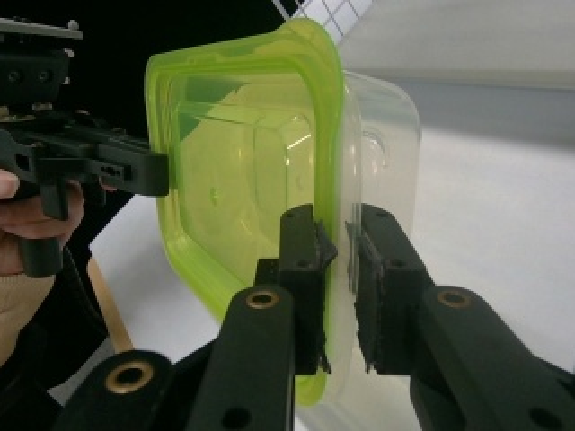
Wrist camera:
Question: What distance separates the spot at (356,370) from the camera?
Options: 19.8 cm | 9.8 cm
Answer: 19.8 cm

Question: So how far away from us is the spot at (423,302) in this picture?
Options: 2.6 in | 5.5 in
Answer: 2.6 in

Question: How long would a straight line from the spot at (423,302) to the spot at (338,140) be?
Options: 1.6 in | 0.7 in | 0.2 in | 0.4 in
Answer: 1.6 in

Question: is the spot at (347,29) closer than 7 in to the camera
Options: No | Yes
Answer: No

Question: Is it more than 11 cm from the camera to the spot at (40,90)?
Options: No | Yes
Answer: Yes

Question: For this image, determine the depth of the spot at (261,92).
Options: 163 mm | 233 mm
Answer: 163 mm

